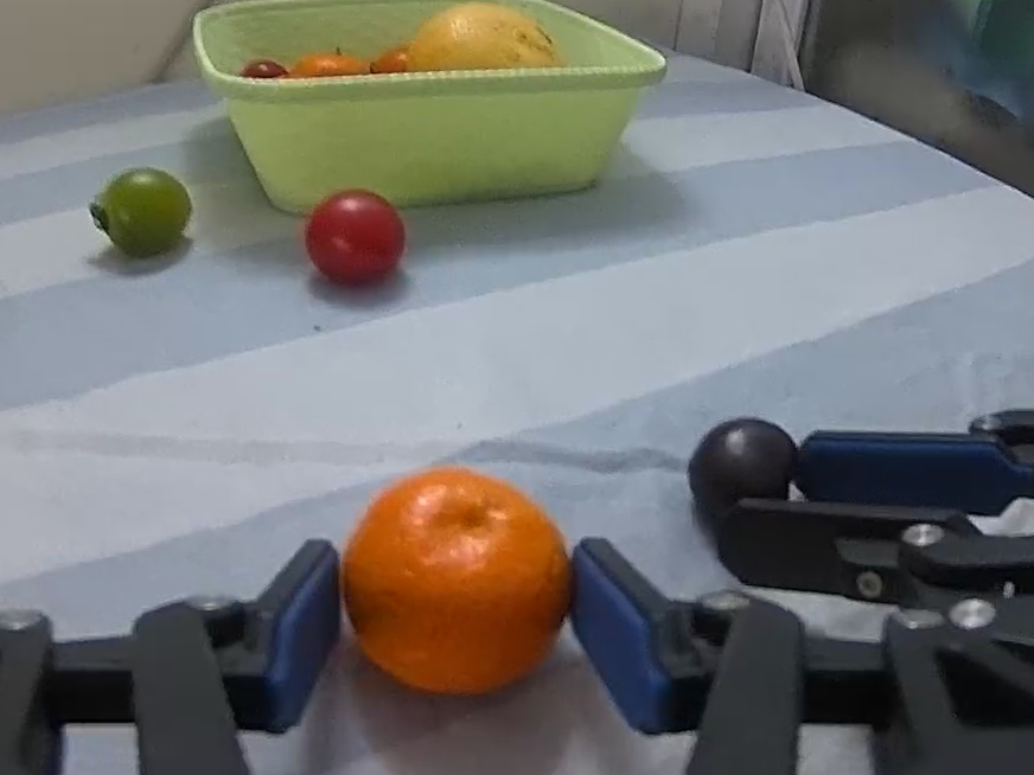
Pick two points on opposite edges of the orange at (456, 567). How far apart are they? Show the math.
True span ≈ 3.9 cm
Endpoints: (456, 466), (456, 697)
Span in the image = 697 - 466 = 231 px
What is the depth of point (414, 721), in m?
0.148
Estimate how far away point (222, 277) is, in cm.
27.0
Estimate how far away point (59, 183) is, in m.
0.337
